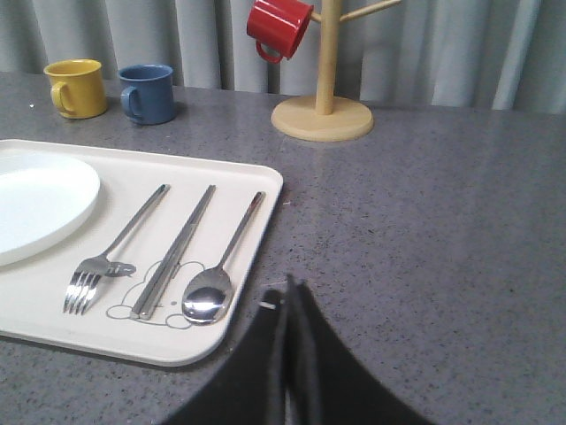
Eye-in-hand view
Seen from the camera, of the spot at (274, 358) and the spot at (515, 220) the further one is the spot at (515, 220).
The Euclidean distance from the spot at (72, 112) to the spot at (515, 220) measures 58.1 centimetres.
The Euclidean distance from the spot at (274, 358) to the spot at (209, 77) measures 72.2 centimetres.
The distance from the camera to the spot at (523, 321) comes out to 32.7 centimetres.
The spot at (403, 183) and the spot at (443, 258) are 12.7 centimetres apart.
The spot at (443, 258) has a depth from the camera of 38.6 centimetres.
